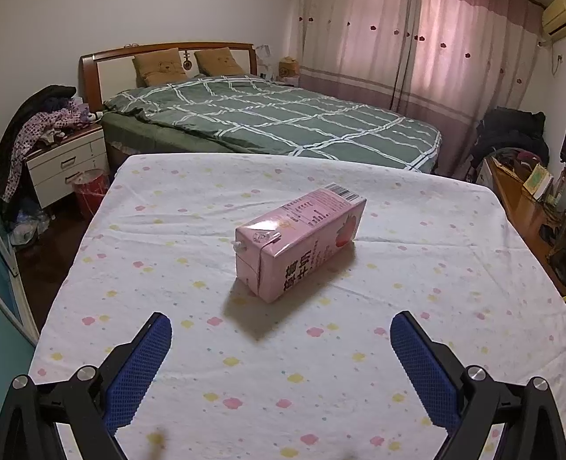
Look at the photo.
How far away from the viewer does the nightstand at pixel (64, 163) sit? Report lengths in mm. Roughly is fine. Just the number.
1259
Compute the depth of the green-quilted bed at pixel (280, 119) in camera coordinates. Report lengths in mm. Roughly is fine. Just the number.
1331
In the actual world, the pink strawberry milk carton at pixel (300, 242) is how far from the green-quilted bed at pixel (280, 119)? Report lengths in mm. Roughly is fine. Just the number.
1289
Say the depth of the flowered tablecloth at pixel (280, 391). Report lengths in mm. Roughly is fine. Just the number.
141
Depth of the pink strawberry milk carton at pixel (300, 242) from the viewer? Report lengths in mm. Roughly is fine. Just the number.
183
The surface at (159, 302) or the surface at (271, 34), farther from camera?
surface at (271, 34)
